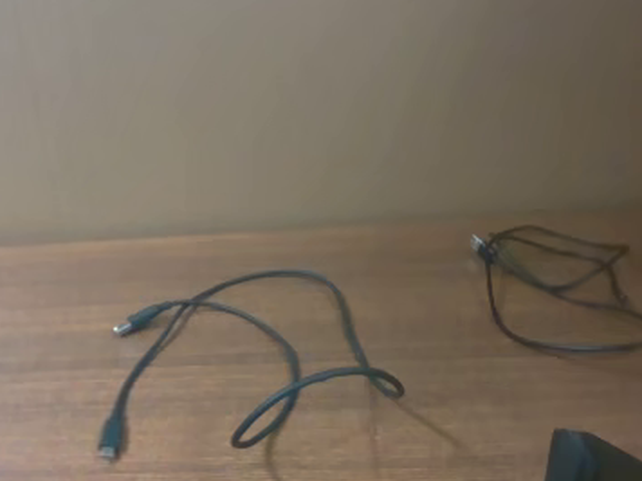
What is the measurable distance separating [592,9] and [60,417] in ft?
1.913

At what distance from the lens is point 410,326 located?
45.8cm

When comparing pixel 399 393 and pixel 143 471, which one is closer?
pixel 143 471

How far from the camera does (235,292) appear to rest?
512 millimetres

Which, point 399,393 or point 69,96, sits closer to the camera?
point 399,393

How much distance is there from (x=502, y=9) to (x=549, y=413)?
1.260 ft

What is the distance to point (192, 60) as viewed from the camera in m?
0.564

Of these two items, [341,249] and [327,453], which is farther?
[341,249]

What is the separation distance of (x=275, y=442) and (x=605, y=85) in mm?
493

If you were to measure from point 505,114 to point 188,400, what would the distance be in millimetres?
433

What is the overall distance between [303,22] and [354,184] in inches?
6.90

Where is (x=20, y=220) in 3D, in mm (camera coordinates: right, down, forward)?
(-332, -22, 622)

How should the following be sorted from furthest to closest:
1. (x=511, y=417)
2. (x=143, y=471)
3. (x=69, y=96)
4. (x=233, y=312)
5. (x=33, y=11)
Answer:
(x=69, y=96) → (x=33, y=11) → (x=233, y=312) → (x=511, y=417) → (x=143, y=471)

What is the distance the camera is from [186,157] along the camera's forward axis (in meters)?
0.608

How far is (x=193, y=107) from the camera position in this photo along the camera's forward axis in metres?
0.584

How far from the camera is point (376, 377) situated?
40.2 centimetres

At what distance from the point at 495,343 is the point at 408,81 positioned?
11.17 inches

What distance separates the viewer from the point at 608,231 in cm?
60.0

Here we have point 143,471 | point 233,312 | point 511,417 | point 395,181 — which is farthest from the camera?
point 395,181

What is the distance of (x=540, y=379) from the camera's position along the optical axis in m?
0.397

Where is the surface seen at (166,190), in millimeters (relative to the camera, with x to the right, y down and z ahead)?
(-167, -54, 621)

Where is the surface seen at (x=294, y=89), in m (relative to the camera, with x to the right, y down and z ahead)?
(-0.027, -0.152, 0.586)

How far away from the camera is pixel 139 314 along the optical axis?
0.470m
